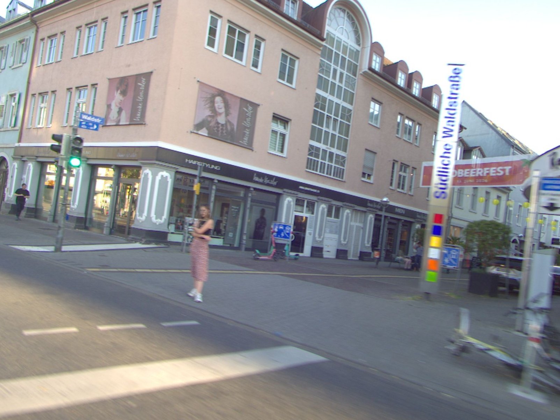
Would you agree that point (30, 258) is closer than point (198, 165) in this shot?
Yes

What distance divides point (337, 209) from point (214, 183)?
860 cm

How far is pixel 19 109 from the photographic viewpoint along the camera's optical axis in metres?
21.1

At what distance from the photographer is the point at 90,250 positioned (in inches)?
428

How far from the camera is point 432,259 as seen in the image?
356 inches

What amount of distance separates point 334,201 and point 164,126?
9.99m

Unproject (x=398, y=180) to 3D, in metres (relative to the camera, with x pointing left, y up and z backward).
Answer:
(-8.99, 2.13, -25.79)

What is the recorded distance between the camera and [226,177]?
1572 cm

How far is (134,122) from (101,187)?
4404 mm

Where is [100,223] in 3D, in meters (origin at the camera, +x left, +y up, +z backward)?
(8.76, -0.63, -17.23)

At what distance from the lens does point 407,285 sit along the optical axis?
1203cm

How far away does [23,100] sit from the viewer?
68.4ft

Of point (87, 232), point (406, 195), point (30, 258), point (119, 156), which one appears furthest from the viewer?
point (406, 195)

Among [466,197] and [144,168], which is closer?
[144,168]

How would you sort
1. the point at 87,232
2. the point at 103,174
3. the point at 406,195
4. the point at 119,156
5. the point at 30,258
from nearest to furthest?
1. the point at 30,258
2. the point at 119,156
3. the point at 87,232
4. the point at 103,174
5. the point at 406,195

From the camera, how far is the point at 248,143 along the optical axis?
53.5 feet

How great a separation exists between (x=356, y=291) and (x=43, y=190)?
61.3ft

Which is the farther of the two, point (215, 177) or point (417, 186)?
point (417, 186)

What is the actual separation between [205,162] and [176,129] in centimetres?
170

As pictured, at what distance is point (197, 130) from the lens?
14819 mm

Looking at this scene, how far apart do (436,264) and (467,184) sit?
37.6ft

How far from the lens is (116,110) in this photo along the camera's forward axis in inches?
617

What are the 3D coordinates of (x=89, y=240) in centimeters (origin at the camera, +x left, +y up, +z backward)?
(705, -111, -1304)
